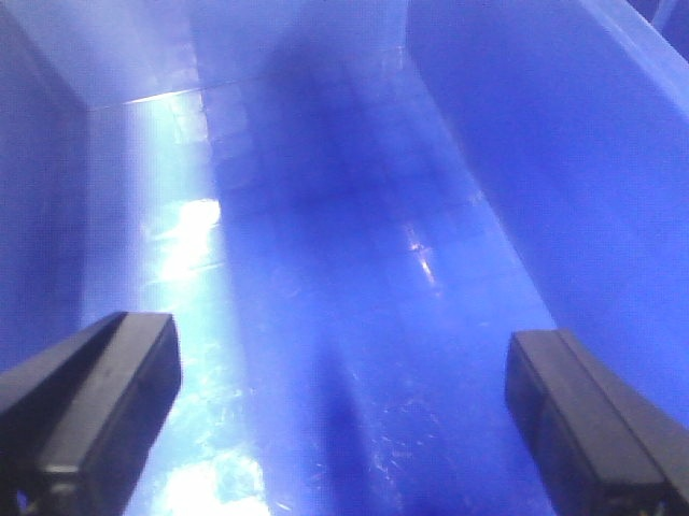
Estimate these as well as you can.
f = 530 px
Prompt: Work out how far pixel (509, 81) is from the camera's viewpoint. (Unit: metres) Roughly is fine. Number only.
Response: 0.31

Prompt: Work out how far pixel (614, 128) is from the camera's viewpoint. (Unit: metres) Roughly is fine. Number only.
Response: 0.24

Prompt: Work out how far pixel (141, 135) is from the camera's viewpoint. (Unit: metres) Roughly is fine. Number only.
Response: 0.44

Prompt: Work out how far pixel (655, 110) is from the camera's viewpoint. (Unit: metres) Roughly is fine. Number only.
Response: 0.21

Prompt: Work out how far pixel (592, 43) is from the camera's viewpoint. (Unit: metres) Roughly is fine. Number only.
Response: 0.24

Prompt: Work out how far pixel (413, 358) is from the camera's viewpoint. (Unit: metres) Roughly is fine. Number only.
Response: 0.32

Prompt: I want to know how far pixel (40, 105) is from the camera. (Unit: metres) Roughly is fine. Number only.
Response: 0.40

